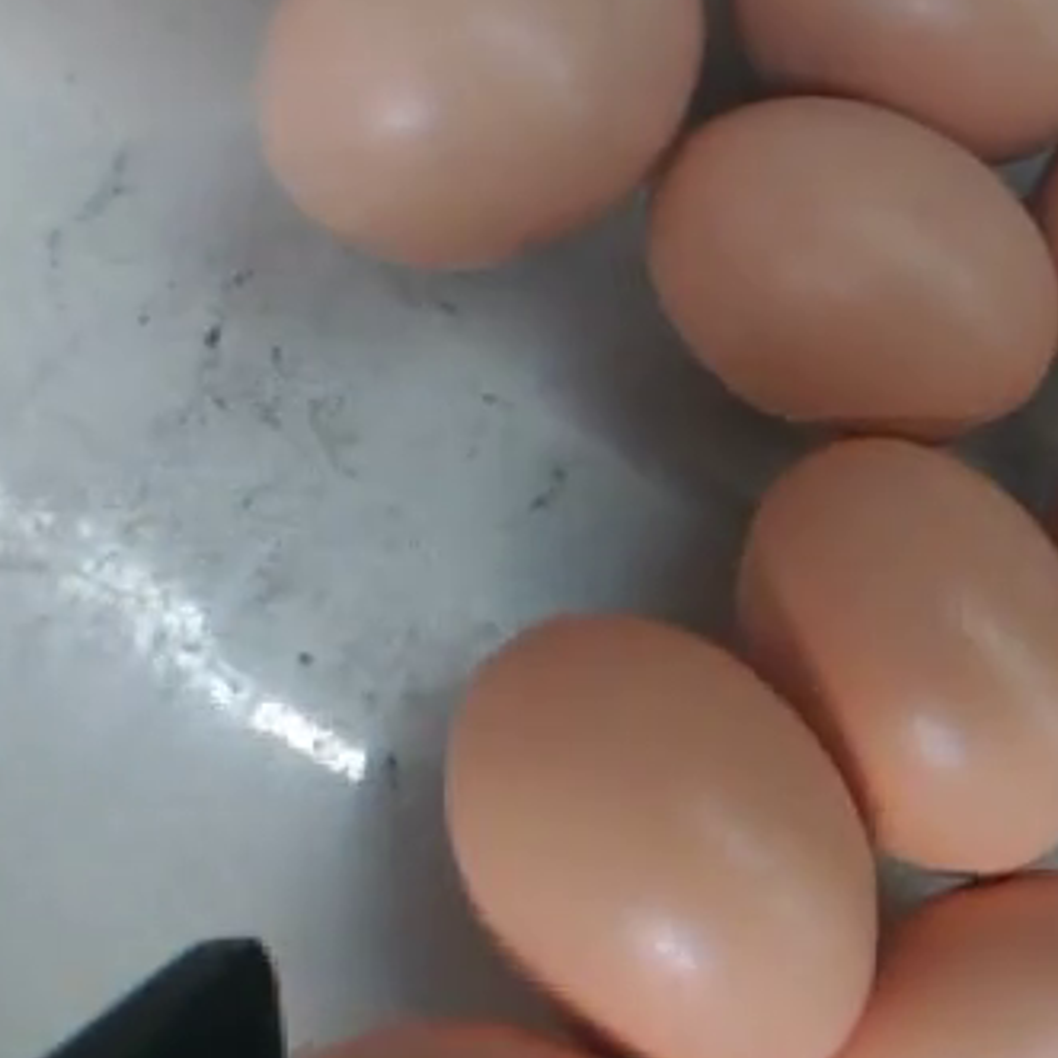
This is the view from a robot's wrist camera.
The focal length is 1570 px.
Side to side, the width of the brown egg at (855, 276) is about 51 mm.
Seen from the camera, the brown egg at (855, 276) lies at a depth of 190 mm.
